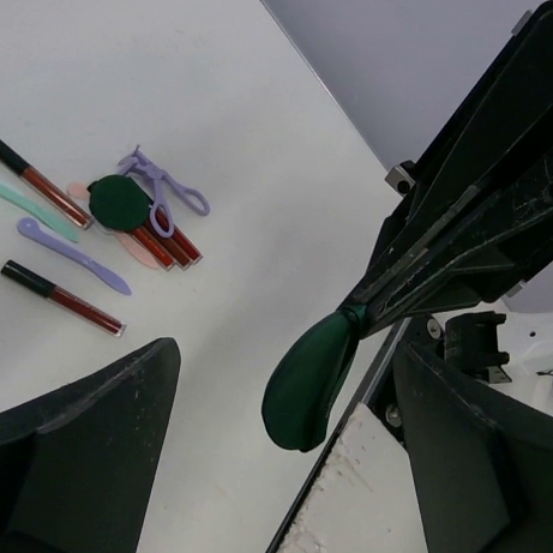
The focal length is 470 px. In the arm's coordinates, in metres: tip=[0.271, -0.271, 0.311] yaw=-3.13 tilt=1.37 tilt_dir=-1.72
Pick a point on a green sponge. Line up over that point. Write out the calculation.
Green sponge: at (308, 397)
Going straight down, the gripper lands at: (286, 348)
Offset right in the image ≈ 0.006 m
Offset up in the image ≈ -0.016 m
Image right, in the arm's axes = (cos(yaw), sin(yaw)) = (cos(-3.13), sin(-3.13)) = (-1.000, -0.012)
Image up, in the arm's axes = (-sin(yaw), cos(yaw)) = (0.012, -1.000)
Move = offset right × image right + offset up × image up = 0.006 × (-1.000, -0.012) + (-0.016) × (0.012, -1.000) = (-0.006, 0.016) m
New position = tip + move = (0.271, -0.271) + (-0.006, 0.016) = (0.265, -0.255) m
Distance to move = √((-0.006)² + 0.016²) = 0.017 m
Lined up before moving (within 0.02 m)? 0.017 < 0.02, so yes
